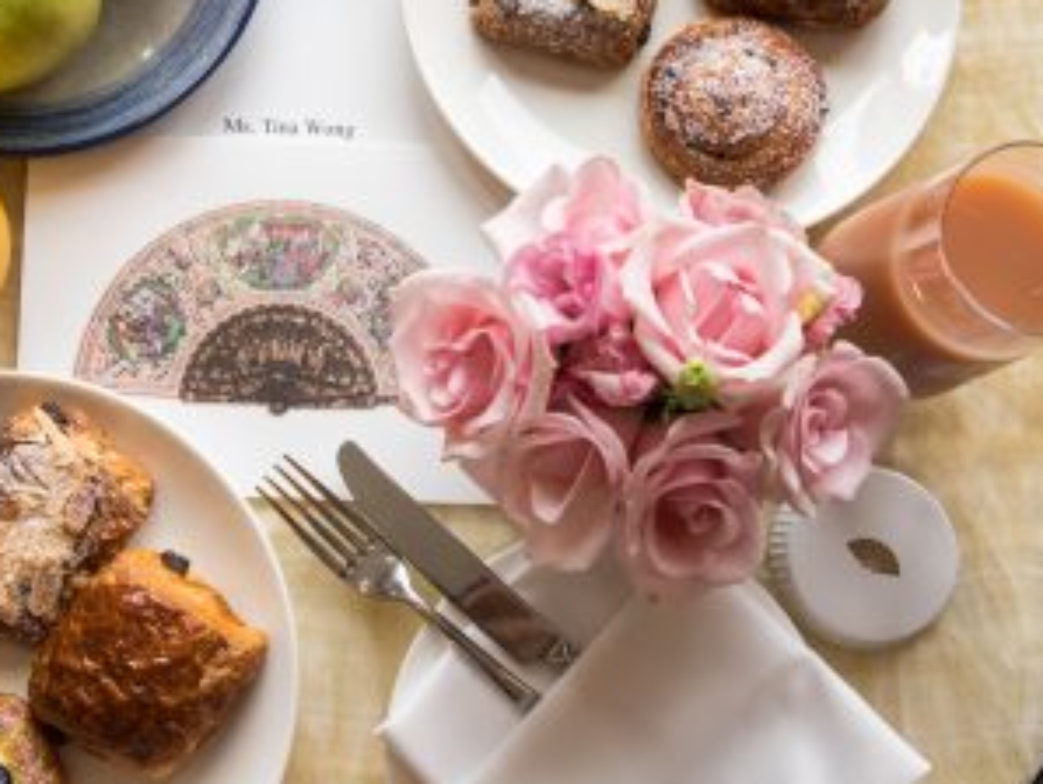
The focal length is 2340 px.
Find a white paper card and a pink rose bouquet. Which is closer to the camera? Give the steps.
White paper card: pixel (264, 239), depth ≈ 92.8 cm
Pink rose bouquet: pixel (645, 376), depth ≈ 70.2 cm
Comparison: 70.2 < 92.8
Closer: pink rose bouquet
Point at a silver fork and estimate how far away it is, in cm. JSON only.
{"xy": [369, 561], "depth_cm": 87.6}
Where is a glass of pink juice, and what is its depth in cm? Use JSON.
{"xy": [985, 260], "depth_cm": 85.1}
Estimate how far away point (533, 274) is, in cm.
71.8
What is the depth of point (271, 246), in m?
0.927
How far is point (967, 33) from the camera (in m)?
0.947
